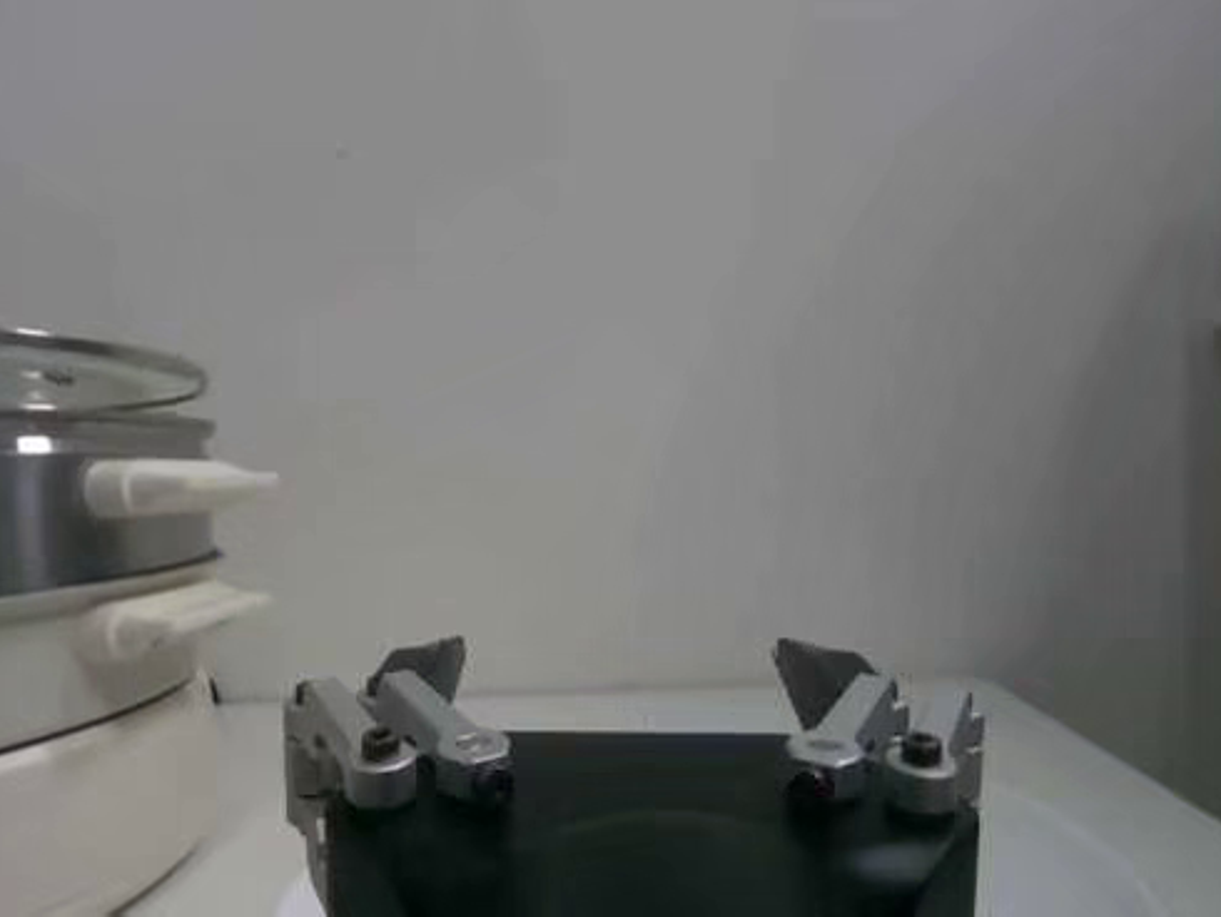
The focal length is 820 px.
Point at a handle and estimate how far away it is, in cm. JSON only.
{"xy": [135, 489], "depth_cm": 33.0}
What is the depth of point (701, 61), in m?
0.69
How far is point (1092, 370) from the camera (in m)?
0.70
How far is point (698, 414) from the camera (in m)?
0.70
